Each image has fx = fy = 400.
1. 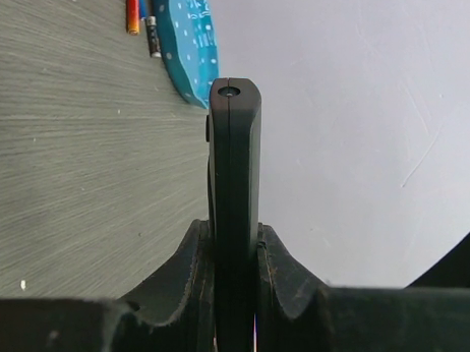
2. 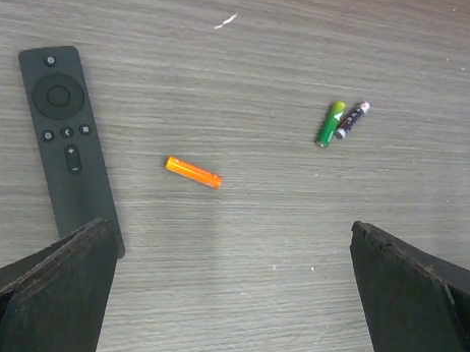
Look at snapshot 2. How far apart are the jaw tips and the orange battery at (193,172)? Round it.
About 15 cm

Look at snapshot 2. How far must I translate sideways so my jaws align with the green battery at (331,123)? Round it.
Right: 8 cm

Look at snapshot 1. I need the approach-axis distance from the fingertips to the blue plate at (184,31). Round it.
About 41 cm

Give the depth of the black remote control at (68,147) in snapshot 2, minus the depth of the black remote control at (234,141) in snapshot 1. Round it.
17 cm

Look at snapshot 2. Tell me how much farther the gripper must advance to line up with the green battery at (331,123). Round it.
About 17 cm

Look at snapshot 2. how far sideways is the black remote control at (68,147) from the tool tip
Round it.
Left: 11 cm

